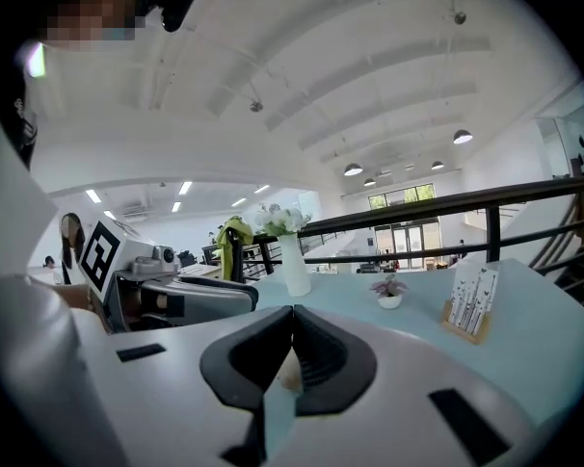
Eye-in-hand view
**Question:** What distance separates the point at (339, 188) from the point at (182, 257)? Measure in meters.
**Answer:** 6.451m.

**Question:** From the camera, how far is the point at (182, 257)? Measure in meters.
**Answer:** 2.594m.

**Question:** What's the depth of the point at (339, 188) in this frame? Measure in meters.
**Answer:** 6.442m.

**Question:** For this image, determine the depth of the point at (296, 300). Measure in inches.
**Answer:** 19.6in.

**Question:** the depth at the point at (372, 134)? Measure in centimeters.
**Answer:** 385.2cm.

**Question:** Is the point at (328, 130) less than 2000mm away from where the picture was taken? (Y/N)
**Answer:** N.

